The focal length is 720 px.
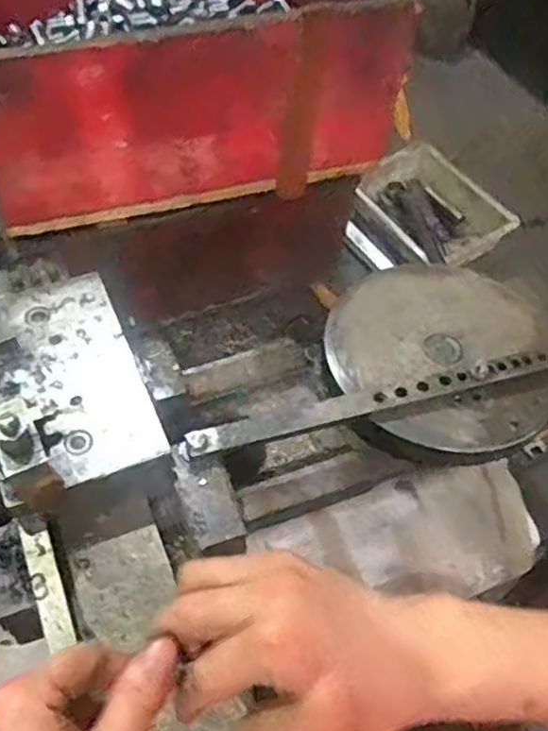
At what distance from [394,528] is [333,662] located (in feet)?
1.191

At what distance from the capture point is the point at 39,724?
0.856 feet

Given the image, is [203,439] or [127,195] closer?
[203,439]

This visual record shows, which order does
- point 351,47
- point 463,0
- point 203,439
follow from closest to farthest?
1. point 203,439
2. point 351,47
3. point 463,0

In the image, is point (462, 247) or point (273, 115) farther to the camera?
point (462, 247)

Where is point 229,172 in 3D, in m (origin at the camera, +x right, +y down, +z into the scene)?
(-0.041, -0.168, 0.646)

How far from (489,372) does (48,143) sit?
1.238ft

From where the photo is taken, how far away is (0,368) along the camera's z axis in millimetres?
500

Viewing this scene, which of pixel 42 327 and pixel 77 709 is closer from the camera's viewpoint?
pixel 77 709

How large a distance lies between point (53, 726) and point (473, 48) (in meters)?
2.745

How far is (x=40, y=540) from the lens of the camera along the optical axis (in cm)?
44.6

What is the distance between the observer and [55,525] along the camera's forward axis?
46.2 cm

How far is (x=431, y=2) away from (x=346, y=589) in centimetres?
267.9

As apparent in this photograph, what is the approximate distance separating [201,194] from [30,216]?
15.6cm

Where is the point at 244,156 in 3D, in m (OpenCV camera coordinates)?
(-0.027, -0.180, 0.639)

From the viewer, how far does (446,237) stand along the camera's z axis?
91.4 cm

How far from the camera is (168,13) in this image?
2.230 feet

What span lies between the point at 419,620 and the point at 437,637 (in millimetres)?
11

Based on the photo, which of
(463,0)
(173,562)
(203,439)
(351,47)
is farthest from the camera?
(463,0)

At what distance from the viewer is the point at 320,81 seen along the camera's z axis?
0.602 m

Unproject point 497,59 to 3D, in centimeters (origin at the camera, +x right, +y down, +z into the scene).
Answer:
(74.1, -102.2, 260.7)

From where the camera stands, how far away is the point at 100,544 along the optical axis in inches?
18.46

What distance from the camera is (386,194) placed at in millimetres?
912
